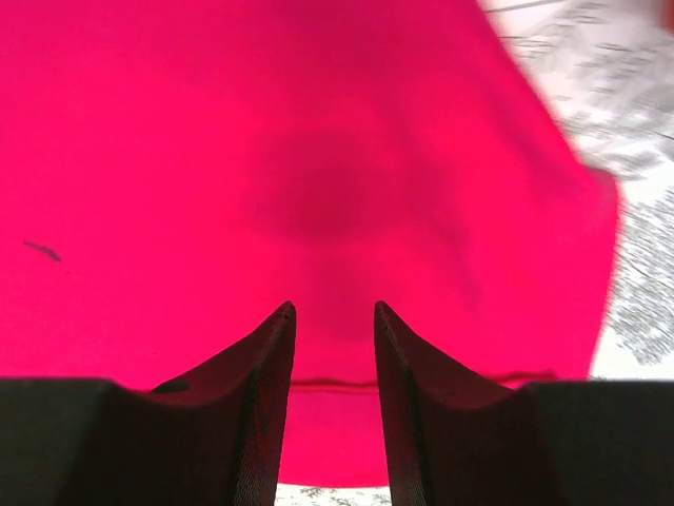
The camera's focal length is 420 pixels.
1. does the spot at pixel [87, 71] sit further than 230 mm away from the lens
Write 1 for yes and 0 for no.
0
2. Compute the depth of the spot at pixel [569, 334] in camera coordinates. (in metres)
0.208 m or so.
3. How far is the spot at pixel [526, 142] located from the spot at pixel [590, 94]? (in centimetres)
Roughly 2.7 cm.
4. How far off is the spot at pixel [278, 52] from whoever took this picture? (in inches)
6.1 in from the camera.
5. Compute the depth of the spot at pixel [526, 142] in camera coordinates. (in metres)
I'd estimate 0.163 m.
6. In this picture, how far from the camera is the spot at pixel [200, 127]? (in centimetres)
It's about 17.0 cm away.
